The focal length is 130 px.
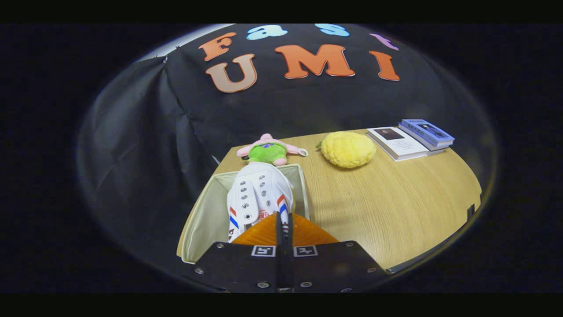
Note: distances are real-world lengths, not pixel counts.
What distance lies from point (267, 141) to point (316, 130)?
0.341 meters

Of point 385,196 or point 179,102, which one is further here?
point 179,102

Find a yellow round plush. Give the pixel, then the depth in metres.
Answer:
[348,149], 0.371 metres

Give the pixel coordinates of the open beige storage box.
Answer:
(200,215)

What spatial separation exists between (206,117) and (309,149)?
0.615m

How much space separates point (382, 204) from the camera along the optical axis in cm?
25.7

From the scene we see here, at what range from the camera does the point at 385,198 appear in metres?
0.264

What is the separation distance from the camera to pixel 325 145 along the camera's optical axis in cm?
43.9

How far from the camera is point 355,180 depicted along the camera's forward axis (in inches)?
13.68

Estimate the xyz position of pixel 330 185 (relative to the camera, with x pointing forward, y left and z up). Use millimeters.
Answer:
(362, -138, -84)

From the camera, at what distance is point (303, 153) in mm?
529

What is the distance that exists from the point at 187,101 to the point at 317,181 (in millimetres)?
817

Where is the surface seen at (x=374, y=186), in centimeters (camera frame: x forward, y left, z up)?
(30.6, -26.6, -8.9)

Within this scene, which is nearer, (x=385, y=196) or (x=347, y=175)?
(x=385, y=196)

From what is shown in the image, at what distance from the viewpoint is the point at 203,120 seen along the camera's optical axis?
2.254 feet

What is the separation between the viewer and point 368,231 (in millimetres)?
219

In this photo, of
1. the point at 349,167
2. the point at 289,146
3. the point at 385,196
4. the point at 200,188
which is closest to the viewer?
the point at 385,196

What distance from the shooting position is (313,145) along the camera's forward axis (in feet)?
1.887

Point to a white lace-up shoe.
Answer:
(257,194)

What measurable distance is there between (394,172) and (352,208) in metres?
0.203
